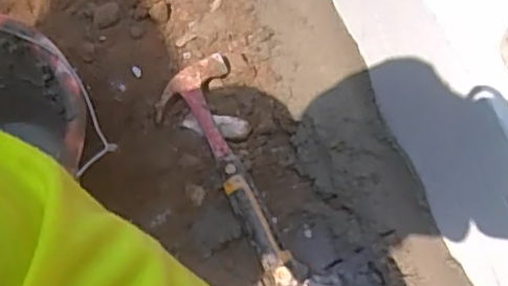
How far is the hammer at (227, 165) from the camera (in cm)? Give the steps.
Edges: (207, 55), (281, 285)
Physical span parallel to the image plane ≈ 26.1 cm
Span in the image = √((281 - 207)² + (285 - 55)²) = 242 px
Focal length ≈ 610 px
Depth = focal length · physical span / span in the image = 610 · 26.1 / 242 = 65.8 cm
